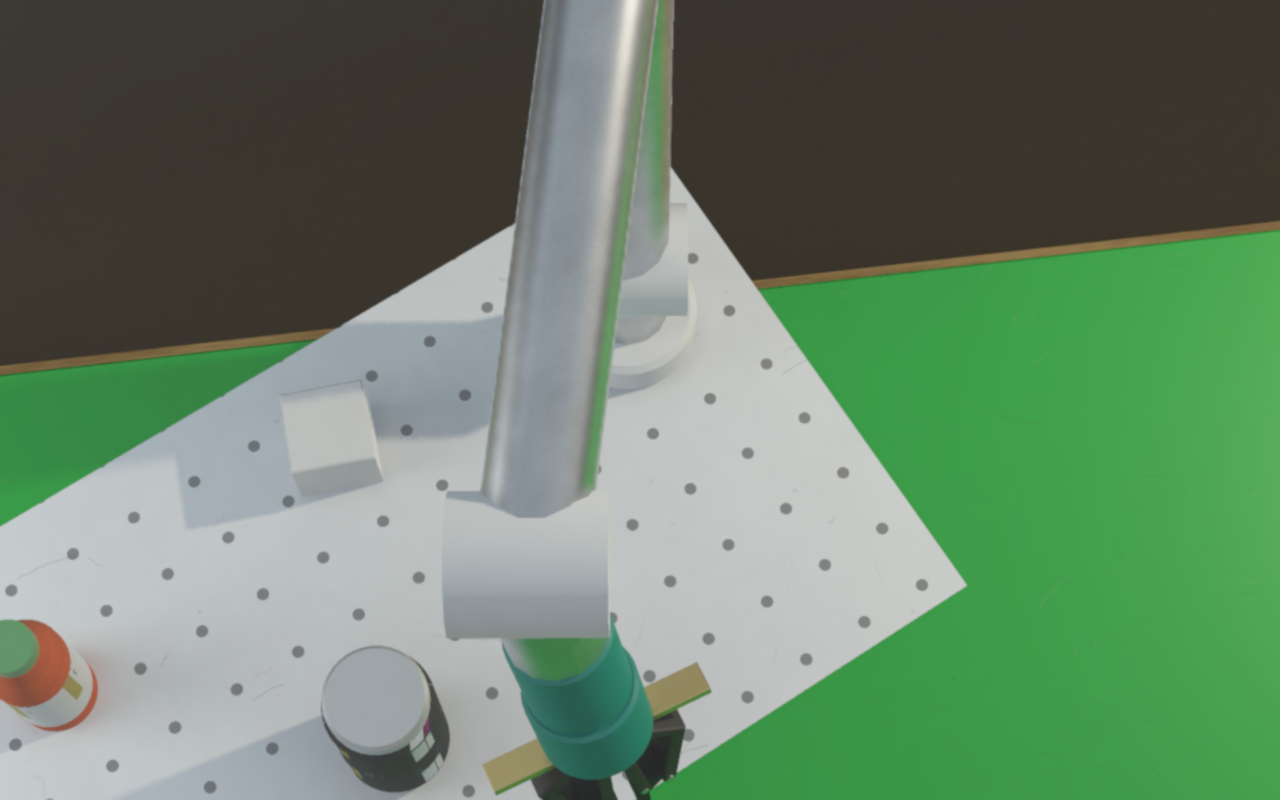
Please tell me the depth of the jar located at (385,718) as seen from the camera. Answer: Approx. 1.30 m.
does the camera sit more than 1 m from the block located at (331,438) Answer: Yes.
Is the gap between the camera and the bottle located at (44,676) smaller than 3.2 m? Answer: Yes.
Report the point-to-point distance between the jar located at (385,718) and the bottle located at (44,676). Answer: Approx. 0.20 m.
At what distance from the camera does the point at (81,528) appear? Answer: Approx. 1.46 m.
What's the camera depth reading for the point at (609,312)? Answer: Approx. 1.05 m.
